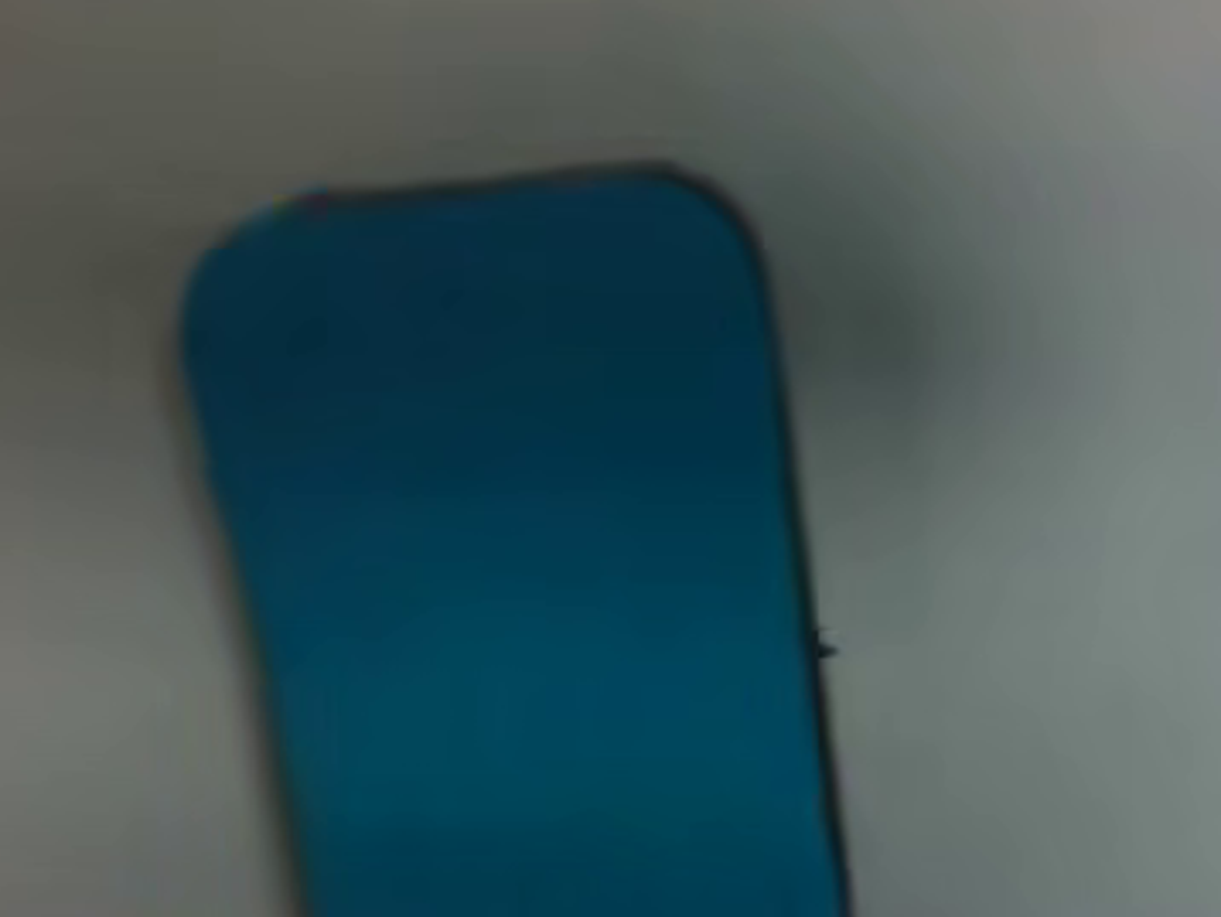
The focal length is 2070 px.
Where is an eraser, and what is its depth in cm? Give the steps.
Pixel: (543, 751)
Edge pixels: (278, 804), (824, 715)
Apparent size = sqrt((824 - 278)**2 + (804 - 715)**2) = 553 px
Actual size ~ 5.2 cm
Distance from the camera = focal length * actual size / apparent size = 2070 * 5.2 / 553 = 19.5 cm
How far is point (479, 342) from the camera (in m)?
0.184
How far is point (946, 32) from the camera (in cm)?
19.7
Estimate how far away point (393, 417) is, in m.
0.186
